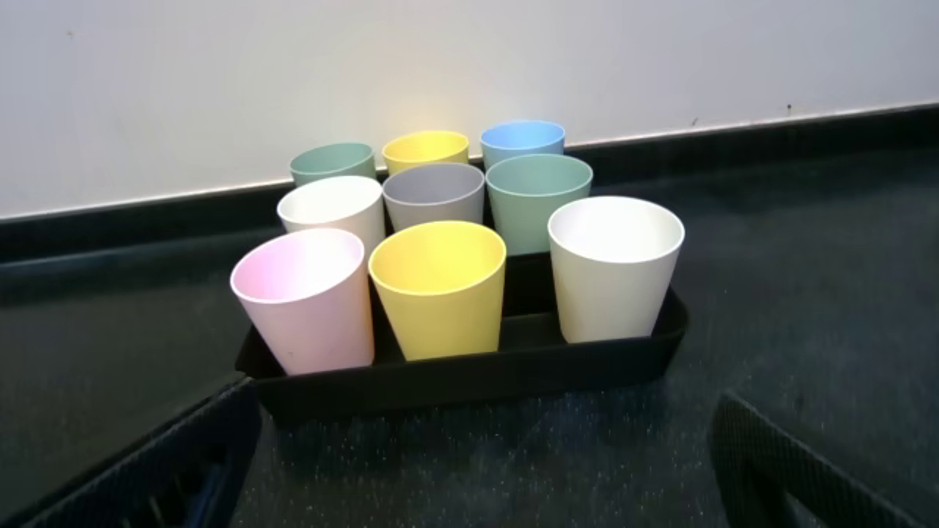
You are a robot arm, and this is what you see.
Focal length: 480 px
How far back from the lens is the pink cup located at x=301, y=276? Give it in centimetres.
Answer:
Around 30.0 centimetres.
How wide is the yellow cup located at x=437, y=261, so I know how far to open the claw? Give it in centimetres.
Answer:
Around 6.5 centimetres.
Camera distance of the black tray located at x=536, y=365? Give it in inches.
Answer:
Around 10.5 inches.
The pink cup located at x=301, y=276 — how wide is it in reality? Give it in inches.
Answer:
Around 2.5 inches.
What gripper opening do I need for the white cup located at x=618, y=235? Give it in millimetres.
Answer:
Around 65 millimetres.
